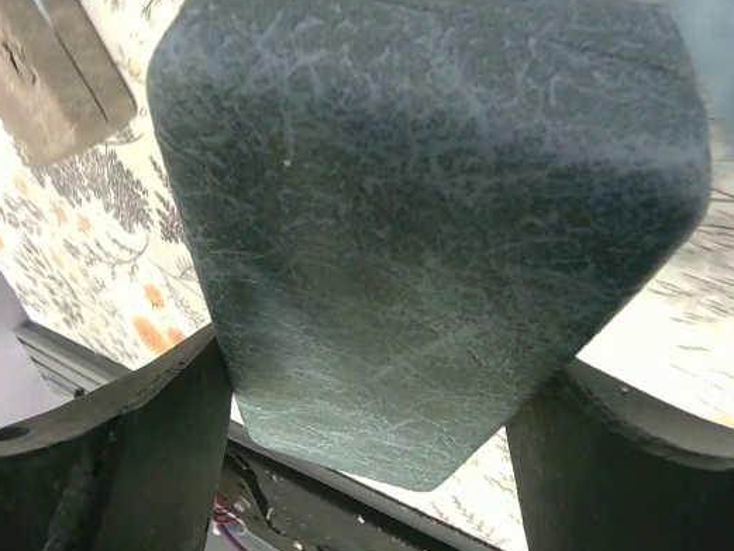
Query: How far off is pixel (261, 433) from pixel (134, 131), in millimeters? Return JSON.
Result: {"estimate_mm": 177}
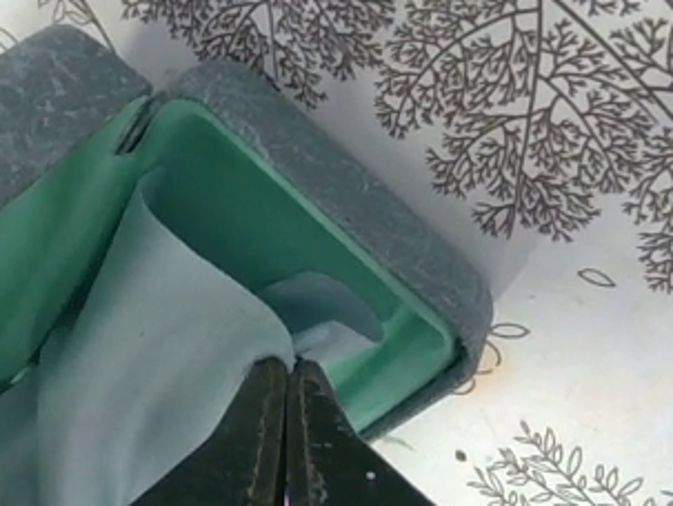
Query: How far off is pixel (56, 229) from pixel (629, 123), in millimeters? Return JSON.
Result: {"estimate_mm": 96}
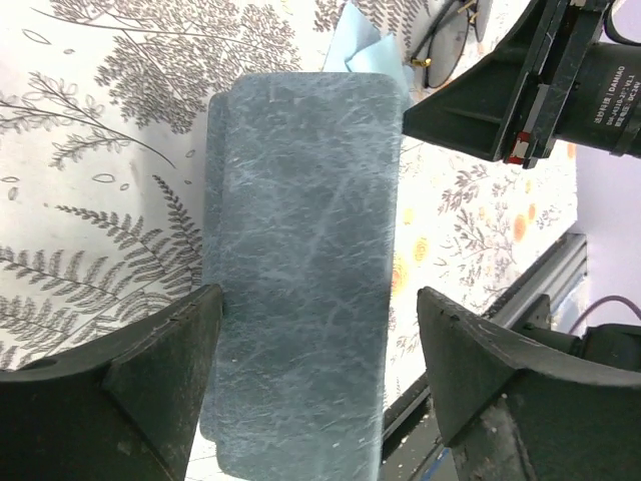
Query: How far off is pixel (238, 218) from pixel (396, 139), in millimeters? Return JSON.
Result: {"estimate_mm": 65}
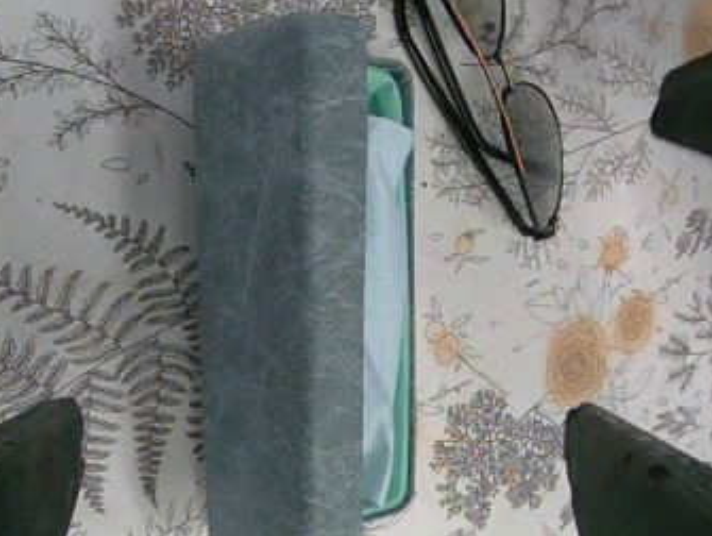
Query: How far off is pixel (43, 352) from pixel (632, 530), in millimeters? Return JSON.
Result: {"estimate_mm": 184}
